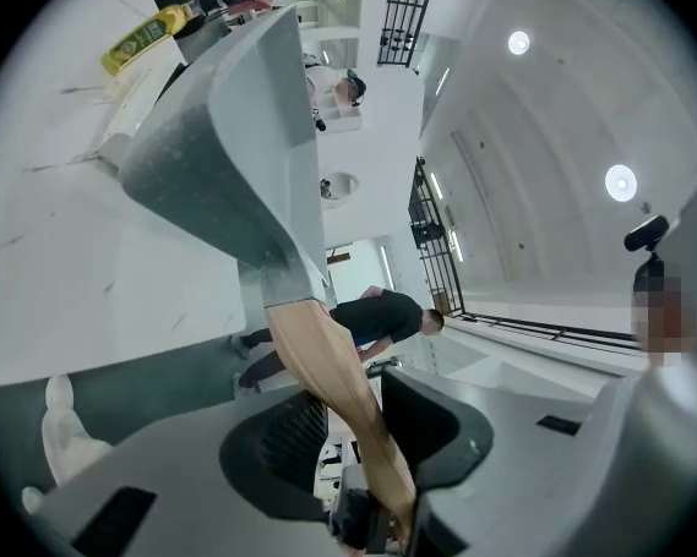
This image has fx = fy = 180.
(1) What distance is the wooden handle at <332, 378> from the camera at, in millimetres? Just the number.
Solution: 86
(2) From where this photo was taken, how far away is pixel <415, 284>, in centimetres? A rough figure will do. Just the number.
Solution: 390
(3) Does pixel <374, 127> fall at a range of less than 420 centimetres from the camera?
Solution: yes
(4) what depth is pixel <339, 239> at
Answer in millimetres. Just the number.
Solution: 2571
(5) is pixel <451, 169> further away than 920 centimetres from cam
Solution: no
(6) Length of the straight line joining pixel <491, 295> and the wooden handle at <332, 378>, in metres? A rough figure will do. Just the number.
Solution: 5.42
